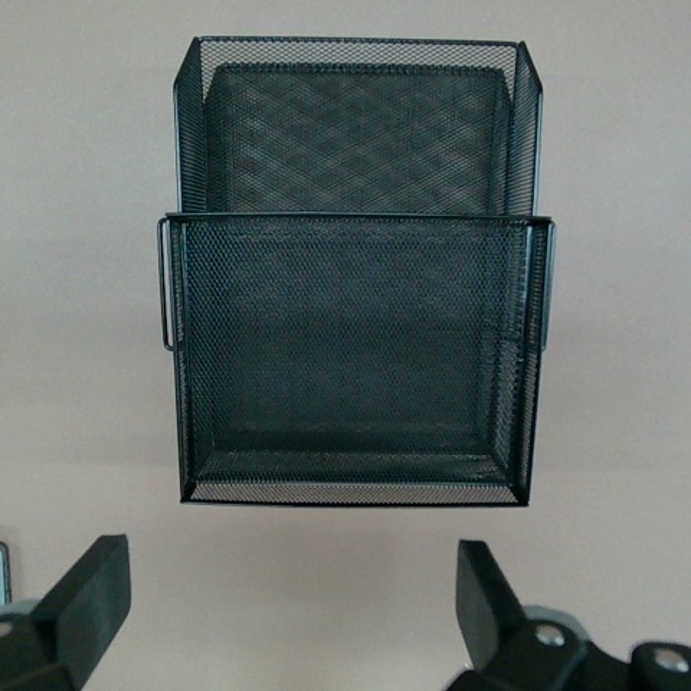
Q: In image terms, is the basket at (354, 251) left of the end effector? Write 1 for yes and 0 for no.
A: 0
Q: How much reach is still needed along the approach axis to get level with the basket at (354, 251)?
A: Around 0.356 m to go.
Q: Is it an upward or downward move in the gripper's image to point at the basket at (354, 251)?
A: Move the hand up.
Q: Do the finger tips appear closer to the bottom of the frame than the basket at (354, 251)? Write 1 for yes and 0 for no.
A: 1.
